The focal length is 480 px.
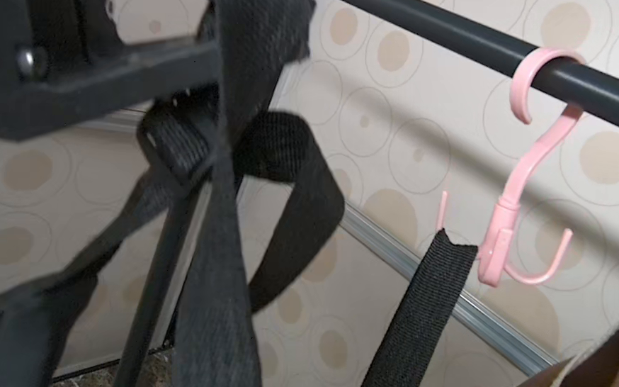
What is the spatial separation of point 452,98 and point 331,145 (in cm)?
22.3

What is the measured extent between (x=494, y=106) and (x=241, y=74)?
550mm

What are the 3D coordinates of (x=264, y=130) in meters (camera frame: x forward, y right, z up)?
(0.154, -0.013, 0.019)

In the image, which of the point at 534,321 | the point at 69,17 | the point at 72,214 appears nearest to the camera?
the point at 69,17

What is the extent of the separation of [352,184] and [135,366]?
15.68 inches

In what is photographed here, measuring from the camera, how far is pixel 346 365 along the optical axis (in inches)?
30.54

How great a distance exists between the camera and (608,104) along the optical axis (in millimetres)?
199

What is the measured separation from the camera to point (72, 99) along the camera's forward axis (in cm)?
12.4

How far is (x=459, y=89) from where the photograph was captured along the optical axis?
2.077ft

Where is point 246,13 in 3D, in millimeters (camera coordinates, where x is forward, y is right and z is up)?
(118, -15, 42)

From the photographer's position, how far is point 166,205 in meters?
0.14

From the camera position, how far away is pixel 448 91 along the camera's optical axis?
2.111ft

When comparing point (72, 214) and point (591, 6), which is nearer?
point (591, 6)

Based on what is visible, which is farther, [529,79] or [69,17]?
[529,79]

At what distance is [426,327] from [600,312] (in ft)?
1.31

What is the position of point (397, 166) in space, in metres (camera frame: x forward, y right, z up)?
(0.704, 0.136, 0.039)

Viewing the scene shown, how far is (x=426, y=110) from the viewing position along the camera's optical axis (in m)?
0.67

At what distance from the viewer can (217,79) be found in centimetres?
12.7

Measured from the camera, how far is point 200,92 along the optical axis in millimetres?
139

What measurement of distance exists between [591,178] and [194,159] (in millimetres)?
532

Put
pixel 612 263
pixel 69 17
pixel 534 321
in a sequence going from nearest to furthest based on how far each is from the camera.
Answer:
pixel 69 17, pixel 612 263, pixel 534 321

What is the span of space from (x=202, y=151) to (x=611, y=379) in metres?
0.19
